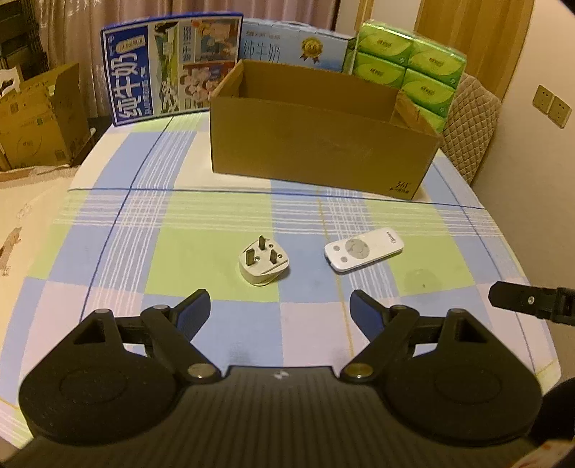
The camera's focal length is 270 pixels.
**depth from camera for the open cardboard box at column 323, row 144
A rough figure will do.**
~35 centimetres

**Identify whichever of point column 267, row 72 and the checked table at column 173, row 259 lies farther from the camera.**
Point column 267, row 72

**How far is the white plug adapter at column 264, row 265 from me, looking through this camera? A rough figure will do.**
~28 centimetres

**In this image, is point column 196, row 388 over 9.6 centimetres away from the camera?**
No

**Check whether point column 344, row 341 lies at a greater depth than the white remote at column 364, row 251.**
No

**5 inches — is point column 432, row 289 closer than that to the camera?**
No

